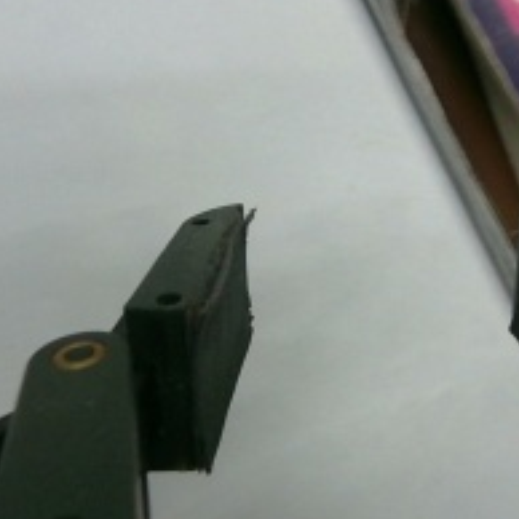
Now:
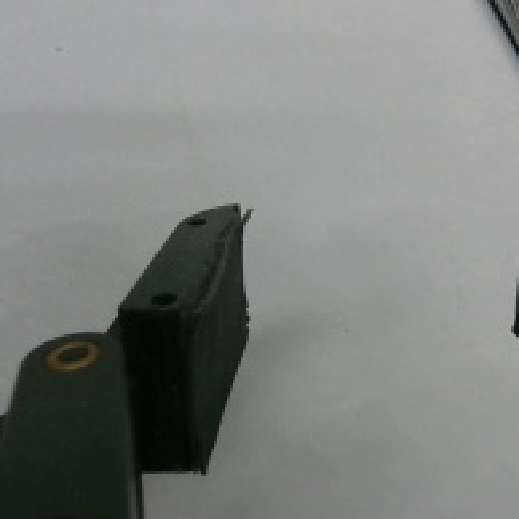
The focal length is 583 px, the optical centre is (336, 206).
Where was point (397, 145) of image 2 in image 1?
[240, 184]
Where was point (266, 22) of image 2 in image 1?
[88, 51]
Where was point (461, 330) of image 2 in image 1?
[302, 395]
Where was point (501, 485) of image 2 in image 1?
out of view
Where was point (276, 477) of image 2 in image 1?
out of view
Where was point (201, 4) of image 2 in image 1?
[7, 36]
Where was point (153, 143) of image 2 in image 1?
out of view
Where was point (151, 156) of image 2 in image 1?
out of view
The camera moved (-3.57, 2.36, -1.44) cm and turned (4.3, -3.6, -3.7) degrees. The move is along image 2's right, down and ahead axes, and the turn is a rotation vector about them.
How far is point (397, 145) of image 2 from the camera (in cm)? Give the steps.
In image 1: (240, 184)
Lens distortion: small
Corrected for the turn = (240, 184) rotated by (-4.3, 3.6, 3.7) degrees = (278, 223)
Shift in x = 278 − 397 = -119 px
Pixels from centre = 278 − 336 = -58 px
Depth = (focal length × move right − pixels from centre × move ahead) ÷ shift = (583 × (-3.57) − (-58) × (-1.44)) ÷ (-119) = (-2081.31 − 83.52) ÷ (-119) = -2164.83 ÷ (-119) = 18.2 cm
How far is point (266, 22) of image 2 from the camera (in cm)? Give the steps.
In image 1: (88, 51)
Lens distortion: small
Corrected for the turn = (88, 51) rotated by (-4.3, 3.6, 3.7) degrees = (143, 86)
Shift in x = 143 − 266 = -123 px
Pixels from centre = 143 − 336 = -193 px
Depth = (focal length × move right − pixels from centre × move ahead) ÷ shift = (583 × (-3.57) − (-193) × (-1.44)) ÷ (-123) = (-2081.31 − 277.92) ÷ (-123) = -2359.23 ÷ (-123) = 19.2 cm
